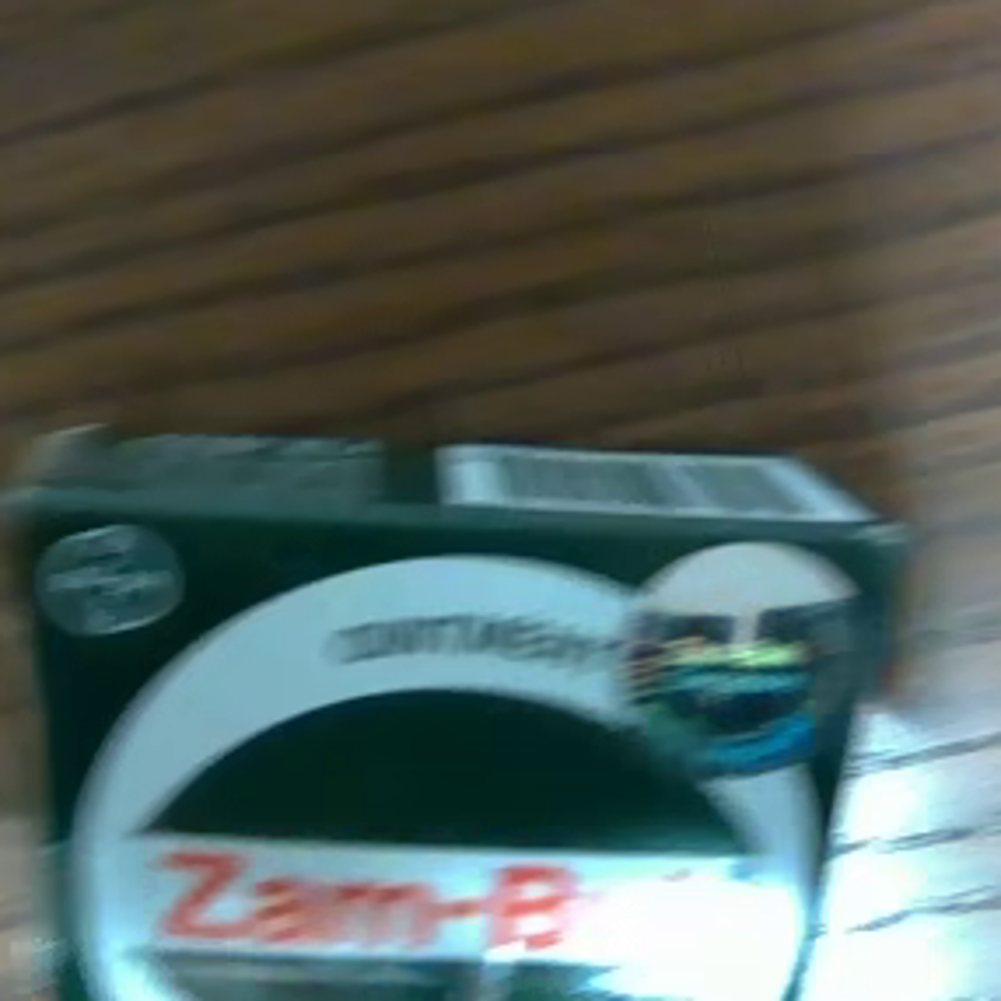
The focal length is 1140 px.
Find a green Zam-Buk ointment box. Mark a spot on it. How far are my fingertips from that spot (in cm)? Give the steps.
Where the fingertips would meet: at (475, 965), depth: about 9.5 cm
Green Zam-Buk ointment box: at (453, 680), depth: about 7.9 cm
Forward = object depth - fingertip depth = 7.9 - 9.5 = -1.6 cm
Right of the fingertips: about -0.1 cm
Down from the fingertips: about -2.6 cm
Total distance = sqrt(forward^2 + right^2 + down^2) = sqrt((-1.6)^2 + (-0.1)^2 + (-2.6)^2) = 3.1 cm
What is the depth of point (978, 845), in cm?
11.7
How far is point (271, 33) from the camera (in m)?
0.089
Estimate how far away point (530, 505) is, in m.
0.079
